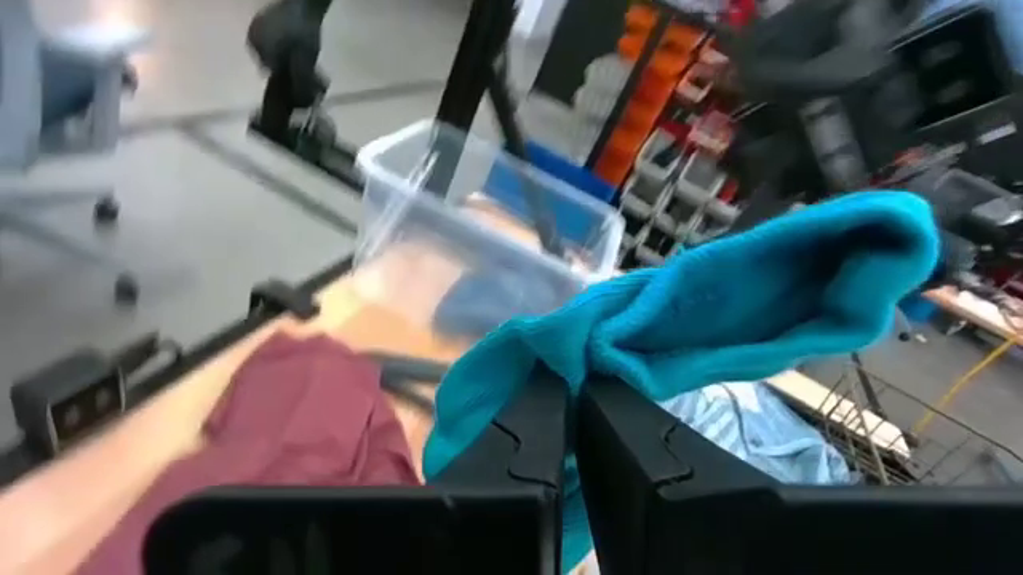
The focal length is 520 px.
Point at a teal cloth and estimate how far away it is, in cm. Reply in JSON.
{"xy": [784, 294], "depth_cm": 9.9}
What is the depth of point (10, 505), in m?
0.292
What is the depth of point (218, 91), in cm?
271.9
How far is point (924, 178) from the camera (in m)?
0.251
